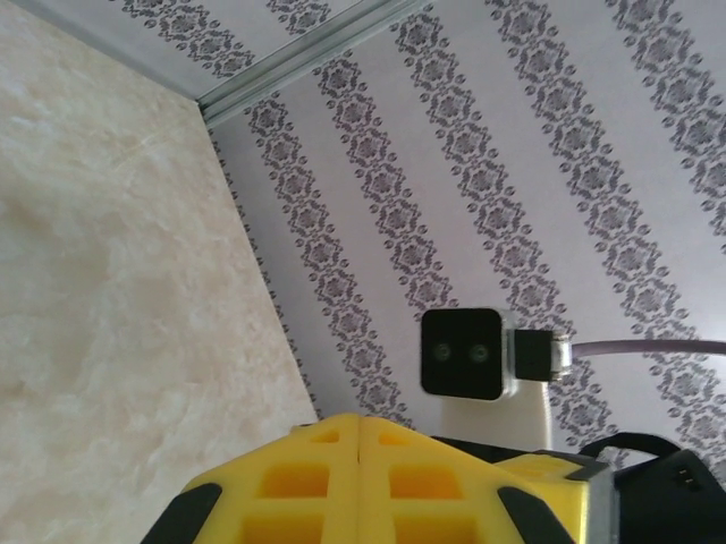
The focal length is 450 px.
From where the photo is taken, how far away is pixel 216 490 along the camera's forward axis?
0.204ft

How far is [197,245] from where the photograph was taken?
0.529 m

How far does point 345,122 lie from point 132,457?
0.544m

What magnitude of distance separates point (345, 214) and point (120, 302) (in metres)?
0.384

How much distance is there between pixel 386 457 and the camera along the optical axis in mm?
72

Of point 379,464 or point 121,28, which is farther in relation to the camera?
point 121,28

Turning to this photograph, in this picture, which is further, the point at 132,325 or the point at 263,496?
the point at 132,325

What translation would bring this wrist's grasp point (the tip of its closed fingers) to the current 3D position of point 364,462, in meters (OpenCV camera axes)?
(0.001, -0.005, -0.023)

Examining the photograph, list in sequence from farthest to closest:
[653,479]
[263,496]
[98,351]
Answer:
[98,351], [653,479], [263,496]

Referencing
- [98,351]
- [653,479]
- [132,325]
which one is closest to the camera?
[653,479]

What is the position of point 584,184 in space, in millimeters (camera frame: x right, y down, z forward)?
(311, -124, 601)

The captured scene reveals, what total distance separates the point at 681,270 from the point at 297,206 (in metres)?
0.546

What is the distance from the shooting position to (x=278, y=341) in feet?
2.032

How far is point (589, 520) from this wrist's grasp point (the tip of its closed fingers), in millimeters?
65

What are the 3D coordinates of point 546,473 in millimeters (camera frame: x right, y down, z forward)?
(53, 55, 122)

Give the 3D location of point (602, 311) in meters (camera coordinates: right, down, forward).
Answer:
(0.334, 0.048, 0.598)

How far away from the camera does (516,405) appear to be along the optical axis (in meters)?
0.191

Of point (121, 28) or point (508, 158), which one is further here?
point (508, 158)

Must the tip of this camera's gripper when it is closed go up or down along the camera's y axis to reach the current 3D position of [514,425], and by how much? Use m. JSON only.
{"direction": "down", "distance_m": 0.030}

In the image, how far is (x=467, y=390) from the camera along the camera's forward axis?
0.194m

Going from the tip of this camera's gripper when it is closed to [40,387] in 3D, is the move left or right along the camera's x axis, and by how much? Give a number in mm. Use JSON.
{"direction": "left", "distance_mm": 210}

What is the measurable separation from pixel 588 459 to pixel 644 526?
0.088 m

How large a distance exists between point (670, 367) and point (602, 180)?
0.857ft

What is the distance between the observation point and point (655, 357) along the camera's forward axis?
582mm

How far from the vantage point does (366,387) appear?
0.693m

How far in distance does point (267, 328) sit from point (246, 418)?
0.480 ft

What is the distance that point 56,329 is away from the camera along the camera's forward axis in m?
0.319
